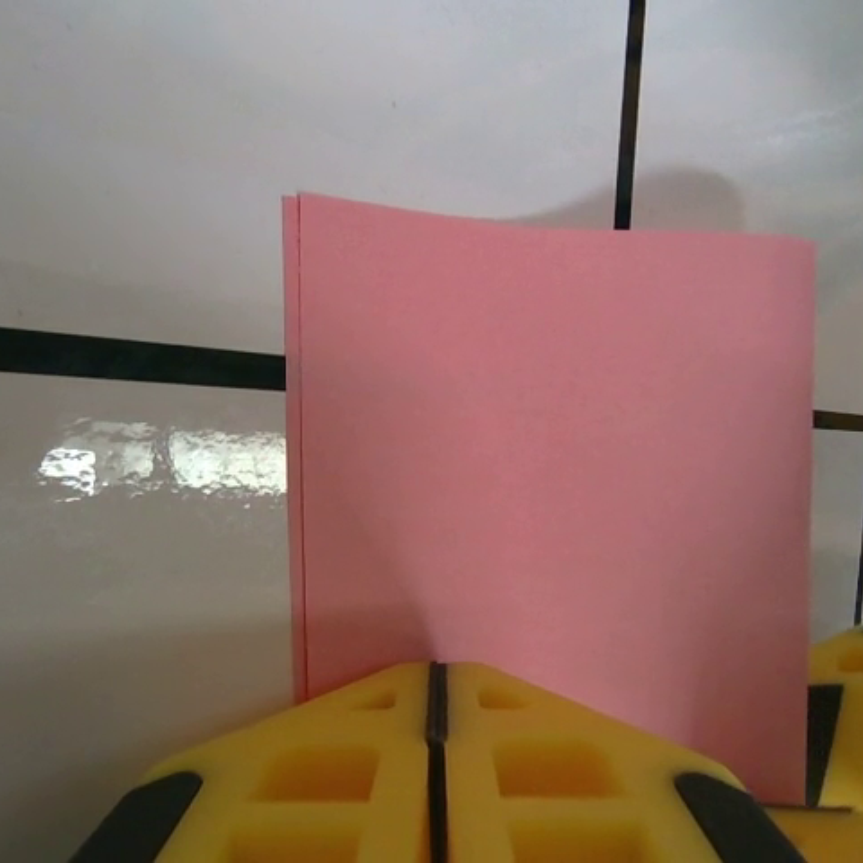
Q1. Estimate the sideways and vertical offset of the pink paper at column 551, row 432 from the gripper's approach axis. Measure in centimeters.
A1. It's 1.6 cm to the right and 2.7 cm up in the gripper's frame.

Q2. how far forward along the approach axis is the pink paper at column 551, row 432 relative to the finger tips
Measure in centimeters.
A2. Approx. 2.3 cm.

